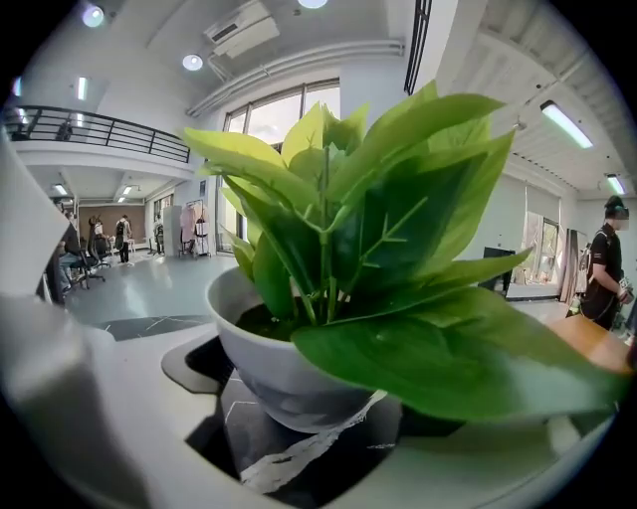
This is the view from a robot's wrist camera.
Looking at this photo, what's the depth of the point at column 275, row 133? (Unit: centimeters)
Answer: 284.8
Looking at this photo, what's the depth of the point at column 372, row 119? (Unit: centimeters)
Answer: 203.0
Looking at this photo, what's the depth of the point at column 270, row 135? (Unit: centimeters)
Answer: 289.1
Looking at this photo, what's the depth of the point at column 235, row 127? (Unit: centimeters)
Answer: 317.6
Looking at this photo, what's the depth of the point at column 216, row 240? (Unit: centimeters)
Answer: 375.8
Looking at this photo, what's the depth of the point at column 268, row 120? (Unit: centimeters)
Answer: 286.1
